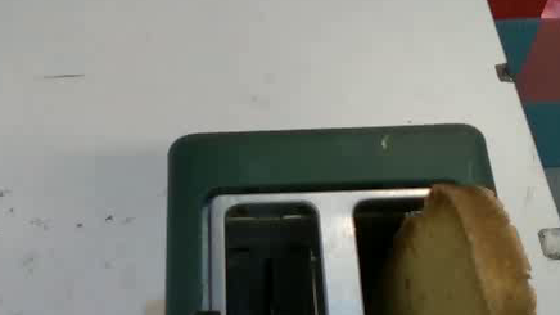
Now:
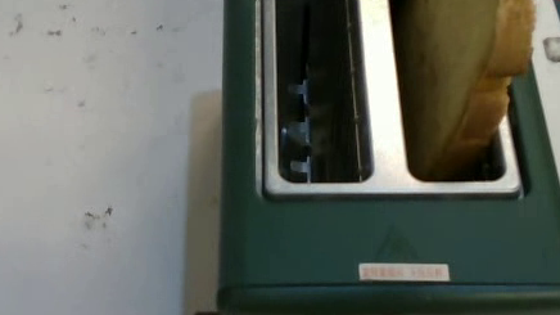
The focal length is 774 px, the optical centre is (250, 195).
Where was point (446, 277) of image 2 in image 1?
out of view
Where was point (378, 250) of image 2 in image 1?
out of view
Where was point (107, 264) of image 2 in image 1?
out of view
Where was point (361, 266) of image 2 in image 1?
out of view
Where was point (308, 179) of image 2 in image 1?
out of view
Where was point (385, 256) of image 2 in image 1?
out of view
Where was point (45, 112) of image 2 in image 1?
out of view
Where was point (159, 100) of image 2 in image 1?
[107, 312]
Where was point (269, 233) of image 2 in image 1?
out of view
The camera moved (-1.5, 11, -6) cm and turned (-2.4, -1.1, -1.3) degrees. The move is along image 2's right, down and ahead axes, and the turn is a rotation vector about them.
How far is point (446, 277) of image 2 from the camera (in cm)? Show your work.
In image 1: out of view, so can't triangulate
Depth by eye ≈ 26.6 cm
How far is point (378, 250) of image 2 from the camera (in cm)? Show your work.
In image 1: out of view, so can't triangulate
Depth by eye ≈ 27.1 cm
